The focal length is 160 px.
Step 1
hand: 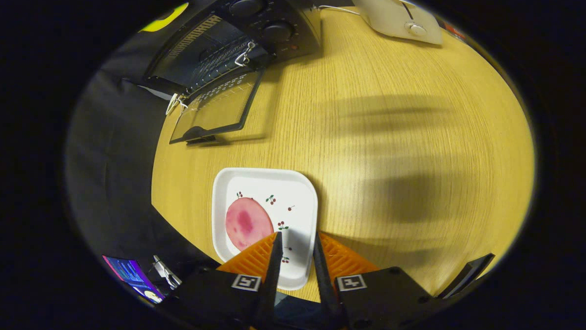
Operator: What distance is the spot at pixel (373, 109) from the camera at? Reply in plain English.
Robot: I'd estimate 13.9 centimeters.
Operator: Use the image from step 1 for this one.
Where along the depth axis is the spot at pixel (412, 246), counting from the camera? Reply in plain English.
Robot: 10.1 centimeters from the camera.
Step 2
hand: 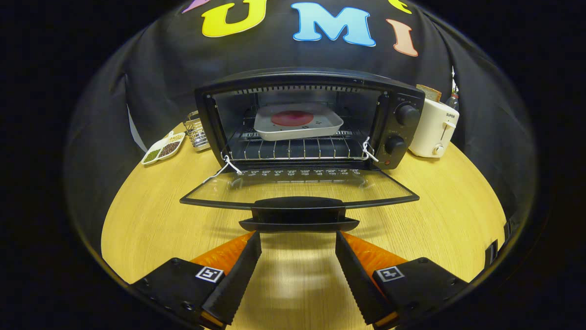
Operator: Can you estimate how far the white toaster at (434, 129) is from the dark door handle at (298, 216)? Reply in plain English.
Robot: Straight line: 36.6 centimeters.
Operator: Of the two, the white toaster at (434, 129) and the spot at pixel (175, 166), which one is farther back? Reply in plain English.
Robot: The spot at pixel (175, 166).
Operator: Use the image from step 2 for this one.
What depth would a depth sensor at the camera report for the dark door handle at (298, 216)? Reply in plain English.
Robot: 14.0 centimeters.
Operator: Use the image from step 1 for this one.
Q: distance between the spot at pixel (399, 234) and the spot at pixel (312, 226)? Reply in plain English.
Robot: Looks like 8.4 centimeters.
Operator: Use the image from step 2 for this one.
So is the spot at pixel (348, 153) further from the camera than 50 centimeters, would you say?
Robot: No
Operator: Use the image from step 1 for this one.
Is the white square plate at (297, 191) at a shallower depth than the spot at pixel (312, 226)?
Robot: No
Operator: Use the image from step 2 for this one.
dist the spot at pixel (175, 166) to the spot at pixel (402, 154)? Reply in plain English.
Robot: I'd say 49.8 centimeters.
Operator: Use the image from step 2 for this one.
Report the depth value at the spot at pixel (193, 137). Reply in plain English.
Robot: 35.3 centimeters from the camera.
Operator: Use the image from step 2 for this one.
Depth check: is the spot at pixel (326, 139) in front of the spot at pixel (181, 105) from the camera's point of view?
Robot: Yes
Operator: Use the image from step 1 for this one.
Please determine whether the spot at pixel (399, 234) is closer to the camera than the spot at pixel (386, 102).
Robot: Yes
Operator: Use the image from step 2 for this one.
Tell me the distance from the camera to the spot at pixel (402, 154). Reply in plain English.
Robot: I'd say 23.6 centimeters.
